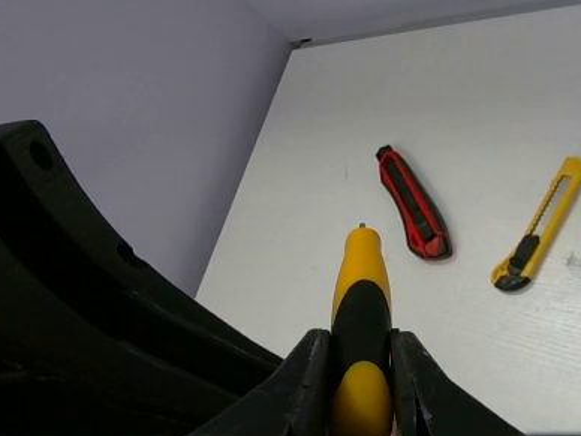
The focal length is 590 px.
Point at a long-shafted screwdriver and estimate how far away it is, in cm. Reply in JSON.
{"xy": [360, 417], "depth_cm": 11.5}
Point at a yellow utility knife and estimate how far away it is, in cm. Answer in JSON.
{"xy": [512, 274], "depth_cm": 49.1}
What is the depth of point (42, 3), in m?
0.625
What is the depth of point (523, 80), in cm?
56.7
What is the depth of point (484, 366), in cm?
48.7
